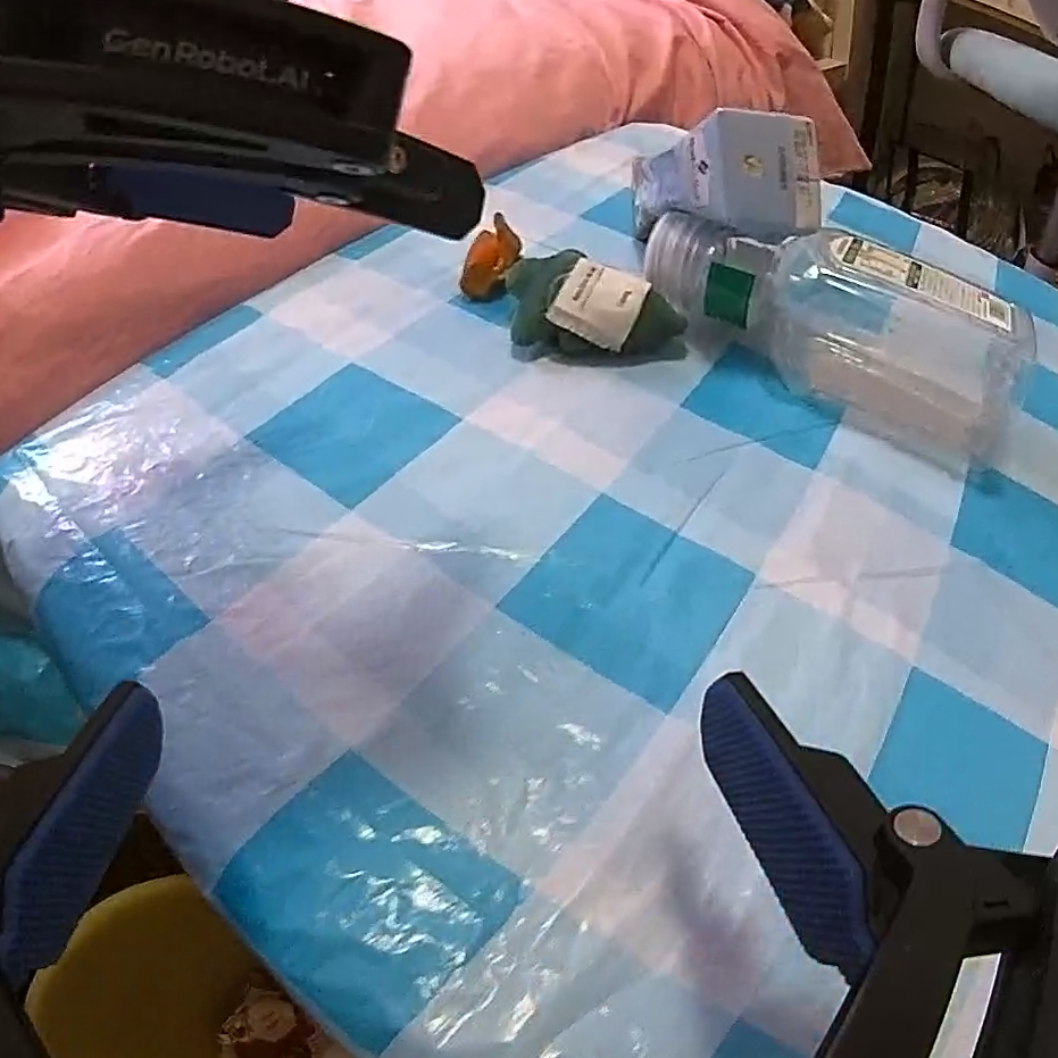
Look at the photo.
Please compare the glossy blue-and-white checked plastic cloth at (427,592) and the pink cover at (516,68) and say which is nearer to the camera. The glossy blue-and-white checked plastic cloth
Would a 0.05 metres slot accommodate the white paper label at (598,299) widthwise? Answer yes or no. Yes
Tell me the distance from the camera to the white paper label at (598,299). About 0.253 metres
